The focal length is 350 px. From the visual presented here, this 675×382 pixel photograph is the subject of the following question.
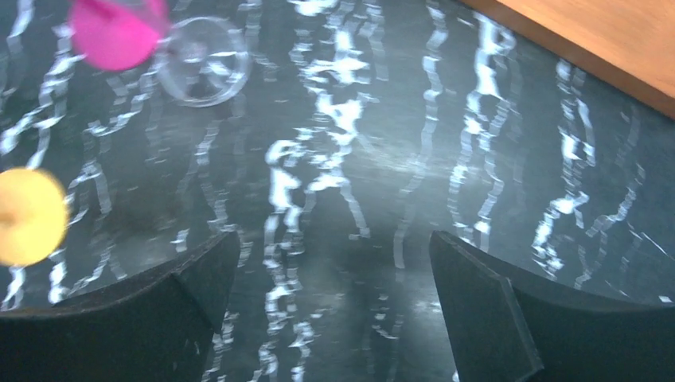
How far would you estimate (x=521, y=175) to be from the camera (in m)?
0.23

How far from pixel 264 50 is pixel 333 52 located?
2.01 inches

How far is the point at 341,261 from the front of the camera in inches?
9.53

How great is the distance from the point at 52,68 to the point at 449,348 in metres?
0.36

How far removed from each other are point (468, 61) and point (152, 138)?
0.24 metres

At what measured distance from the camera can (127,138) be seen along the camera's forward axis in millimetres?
258

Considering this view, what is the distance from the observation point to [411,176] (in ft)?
0.79

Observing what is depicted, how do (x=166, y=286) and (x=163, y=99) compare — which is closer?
(x=166, y=286)

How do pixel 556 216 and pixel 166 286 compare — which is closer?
pixel 166 286

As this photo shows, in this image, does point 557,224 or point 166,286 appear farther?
point 557,224

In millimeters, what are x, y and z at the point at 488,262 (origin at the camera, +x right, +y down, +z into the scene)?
(45, 20, 104)

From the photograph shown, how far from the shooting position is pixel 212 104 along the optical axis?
0.831ft

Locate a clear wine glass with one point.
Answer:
(204, 60)

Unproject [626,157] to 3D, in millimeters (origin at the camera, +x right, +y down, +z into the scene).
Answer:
(194, -25, 229)

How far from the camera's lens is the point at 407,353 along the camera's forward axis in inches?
9.31

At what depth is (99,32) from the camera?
10.32 inches

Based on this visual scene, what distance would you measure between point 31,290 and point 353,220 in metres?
0.25

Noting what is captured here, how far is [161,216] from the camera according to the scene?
0.25 meters
